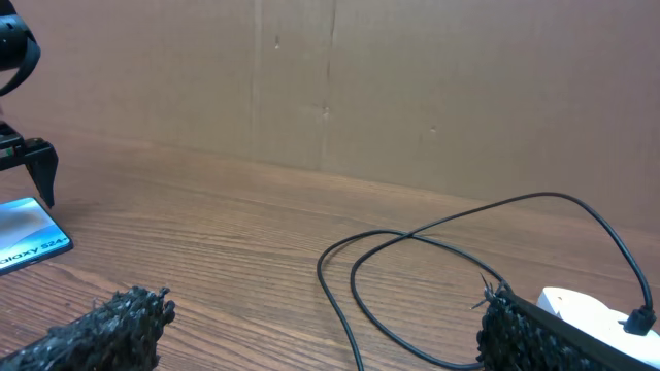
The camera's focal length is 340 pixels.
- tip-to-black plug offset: 247 millimeters right, 142 millimeters down, 125 millimeters forward
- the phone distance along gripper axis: 250 millimeters
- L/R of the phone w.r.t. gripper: Left
